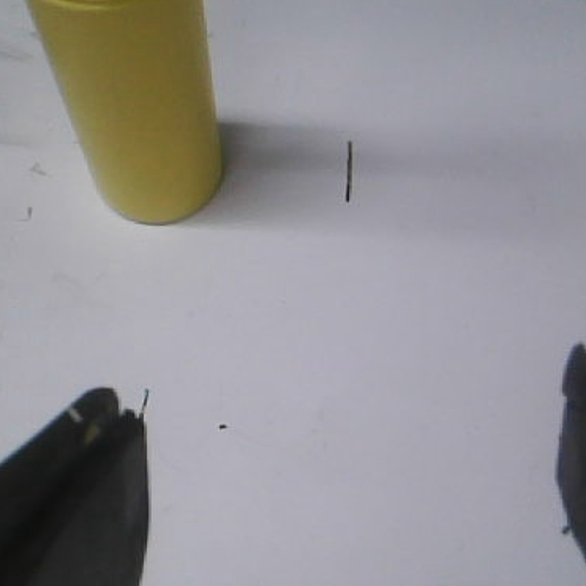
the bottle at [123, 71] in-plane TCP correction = Left 78mm, up 25mm.
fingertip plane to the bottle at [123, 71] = 178mm.
